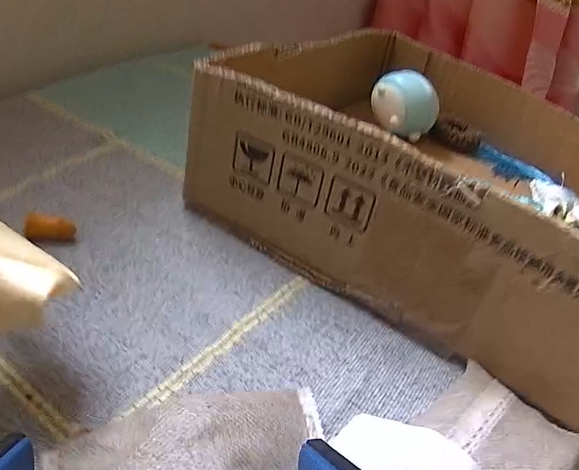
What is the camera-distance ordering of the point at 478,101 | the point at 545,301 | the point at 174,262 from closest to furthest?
the point at 545,301 → the point at 174,262 → the point at 478,101

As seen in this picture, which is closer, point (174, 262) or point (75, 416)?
point (75, 416)

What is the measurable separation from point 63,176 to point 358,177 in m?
0.161

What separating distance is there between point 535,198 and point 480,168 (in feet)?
0.172

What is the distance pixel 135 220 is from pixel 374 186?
117mm

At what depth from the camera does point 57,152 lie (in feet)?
0.977

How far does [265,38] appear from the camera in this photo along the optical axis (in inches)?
24.53

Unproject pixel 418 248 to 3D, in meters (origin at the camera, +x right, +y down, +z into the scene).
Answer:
(0.052, 0.004, 0.216)

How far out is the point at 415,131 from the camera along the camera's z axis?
36.8cm

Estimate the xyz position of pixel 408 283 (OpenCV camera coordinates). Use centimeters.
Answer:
(5.0, 1.9, 22.5)

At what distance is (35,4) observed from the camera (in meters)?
0.348

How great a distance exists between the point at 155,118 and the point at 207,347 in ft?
0.672

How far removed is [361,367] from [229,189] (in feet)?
0.334

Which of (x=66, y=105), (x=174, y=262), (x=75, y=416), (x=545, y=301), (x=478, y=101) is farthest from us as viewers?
(x=478, y=101)

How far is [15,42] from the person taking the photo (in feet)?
1.140

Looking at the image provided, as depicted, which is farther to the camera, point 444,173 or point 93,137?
point 93,137

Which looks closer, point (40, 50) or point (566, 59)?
point (40, 50)

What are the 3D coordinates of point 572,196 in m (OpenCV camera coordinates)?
(0.190, -0.032, 0.329)

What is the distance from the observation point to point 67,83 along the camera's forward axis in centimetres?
38.5

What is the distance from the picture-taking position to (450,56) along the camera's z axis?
0.762 metres

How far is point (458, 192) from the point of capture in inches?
7.81

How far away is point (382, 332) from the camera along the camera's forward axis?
234 millimetres

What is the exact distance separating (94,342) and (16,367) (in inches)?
1.23
